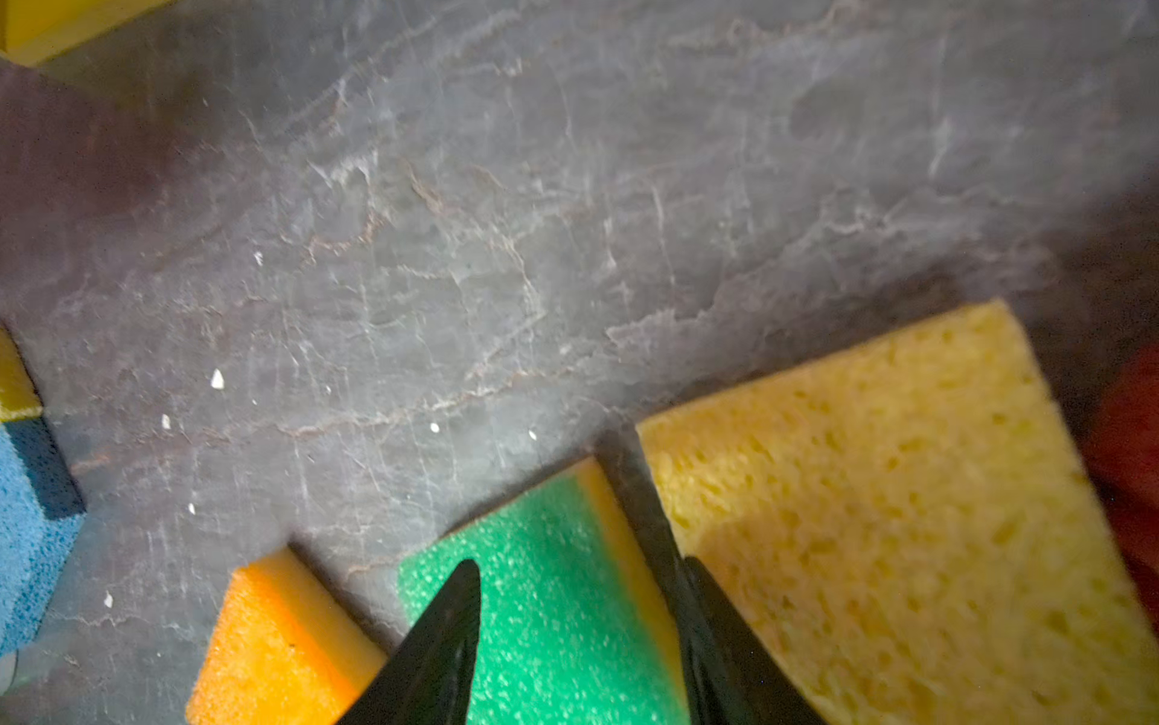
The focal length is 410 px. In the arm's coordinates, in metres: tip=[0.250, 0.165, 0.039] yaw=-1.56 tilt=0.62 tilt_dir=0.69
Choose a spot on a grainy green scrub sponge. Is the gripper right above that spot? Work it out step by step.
Grainy green scrub sponge: pixel (551, 615)
Going straight down, the gripper lands at: (582, 564)
Offset right in the image ≈ -0.008 m
Offset up in the image ≈ -0.013 m
Image right, in the arm's axes = (cos(yaw), sin(yaw)) = (cos(-1.56), sin(-1.56)) = (0.011, -1.000)
Image up, in the arm's axes = (-sin(yaw), cos(yaw)) = (1.000, 0.011)
Move = offset right × image right + offset up × image up = -0.008 × (0.011, -1.000) + (-0.013) × (1.000, 0.011) = (-0.013, 0.008) m
New position = tip + move = (0.250, 0.165) + (-0.013, 0.008) = (0.237, 0.173) m
Length of the move = √((-0.013)² + 0.008²) = 0.015 m
Lined up (within 0.02 m)? 0.015 < 0.02, so yes
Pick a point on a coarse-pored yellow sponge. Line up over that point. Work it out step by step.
Coarse-pored yellow sponge: pixel (879, 502)
Going straight down, the gripper lands at: (582, 564)
Offset right in the image ≈ 0.063 m
Offset up in the image ≈ 0.022 m
Image right, in the arm's axes = (cos(yaw), sin(yaw)) = (cos(-1.56), sin(-1.56)) = (0.011, -1.000)
Image up, in the arm's axes = (-sin(yaw), cos(yaw)) = (1.000, 0.011)
Move = offset right × image right + offset up × image up = 0.063 × (0.011, -1.000) + 0.022 × (1.000, 0.011) = (0.023, -0.063) m
New position = tip + move = (0.250, 0.165) + (0.023, -0.063) = (0.273, 0.102) m
Length of the move = √(0.023² + (-0.063)²) = 0.067 m
Lined up before the move (within 0.02 m)? 0.067 ≥ 0.02, so no
